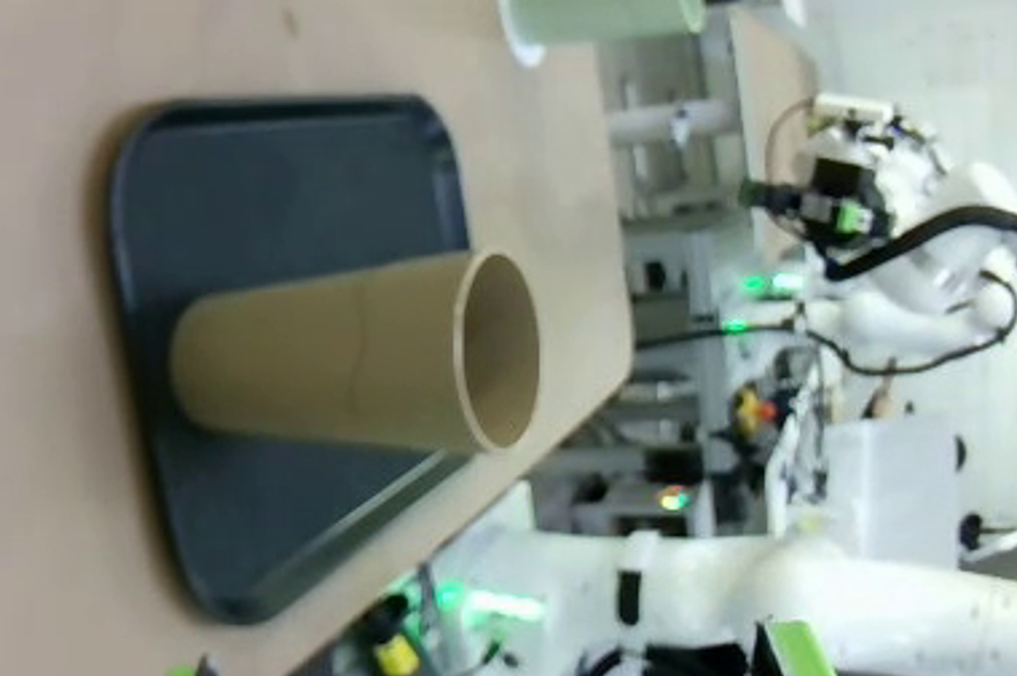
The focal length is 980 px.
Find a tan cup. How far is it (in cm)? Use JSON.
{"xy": [411, 352], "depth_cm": 37.2}
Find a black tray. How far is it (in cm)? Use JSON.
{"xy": [264, 191], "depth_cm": 52.1}
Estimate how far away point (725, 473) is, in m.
2.294
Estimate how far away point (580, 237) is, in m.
0.958
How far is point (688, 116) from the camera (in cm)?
216.1
